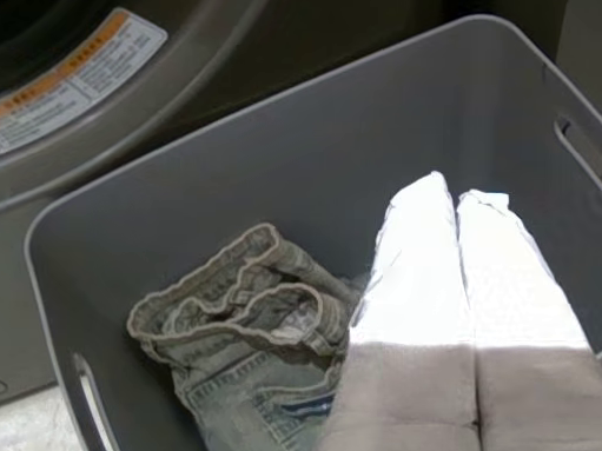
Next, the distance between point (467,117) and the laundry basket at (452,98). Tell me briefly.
About 2.8 cm.
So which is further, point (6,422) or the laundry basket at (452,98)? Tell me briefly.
The farther one is point (6,422).
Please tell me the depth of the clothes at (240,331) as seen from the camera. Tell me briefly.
59.3 cm or so.
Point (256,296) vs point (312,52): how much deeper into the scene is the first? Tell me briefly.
I'd say 8.1 cm.
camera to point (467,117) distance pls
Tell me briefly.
Looks like 63.0 cm.
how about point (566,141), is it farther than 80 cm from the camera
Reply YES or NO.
NO
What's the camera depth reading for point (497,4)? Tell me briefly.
It's roughly 55.8 cm from the lens.
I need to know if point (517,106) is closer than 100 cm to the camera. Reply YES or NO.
YES
